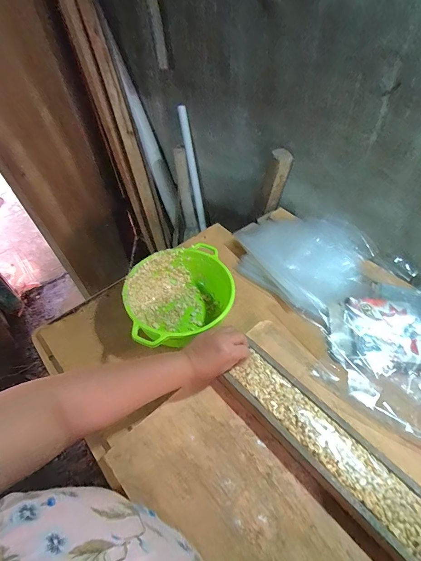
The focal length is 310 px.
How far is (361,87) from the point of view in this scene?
1.931 ft

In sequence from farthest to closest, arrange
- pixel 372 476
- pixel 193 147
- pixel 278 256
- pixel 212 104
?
pixel 193 147 → pixel 212 104 → pixel 278 256 → pixel 372 476

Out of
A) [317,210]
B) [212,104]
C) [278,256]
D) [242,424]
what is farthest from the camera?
[212,104]

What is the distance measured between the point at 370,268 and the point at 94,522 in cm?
68.3

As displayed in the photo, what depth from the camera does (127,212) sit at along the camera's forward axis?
2012mm

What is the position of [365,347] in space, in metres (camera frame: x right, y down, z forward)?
(0.294, 0.127, 0.592)

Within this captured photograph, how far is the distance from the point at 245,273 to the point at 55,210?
1027mm

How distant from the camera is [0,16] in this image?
0.39 m

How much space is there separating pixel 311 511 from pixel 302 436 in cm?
9.6

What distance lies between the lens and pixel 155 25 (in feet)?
2.82

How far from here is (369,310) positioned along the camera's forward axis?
0.63 m

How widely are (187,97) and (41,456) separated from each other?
3.462ft

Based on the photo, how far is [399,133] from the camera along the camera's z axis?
579 mm

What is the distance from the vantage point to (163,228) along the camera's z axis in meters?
1.46

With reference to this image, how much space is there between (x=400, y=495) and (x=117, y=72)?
1.37 meters

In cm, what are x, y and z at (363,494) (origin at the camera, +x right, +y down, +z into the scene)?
(20.6, 28.9, 42.0)

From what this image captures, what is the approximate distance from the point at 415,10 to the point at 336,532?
76.3 cm

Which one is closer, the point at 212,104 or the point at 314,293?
the point at 314,293

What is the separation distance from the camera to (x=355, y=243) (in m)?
0.75

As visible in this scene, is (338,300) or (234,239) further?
(234,239)

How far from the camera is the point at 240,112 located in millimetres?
881

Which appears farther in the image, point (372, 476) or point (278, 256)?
point (278, 256)

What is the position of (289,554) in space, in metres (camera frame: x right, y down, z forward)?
(0.104, 0.361, 0.410)
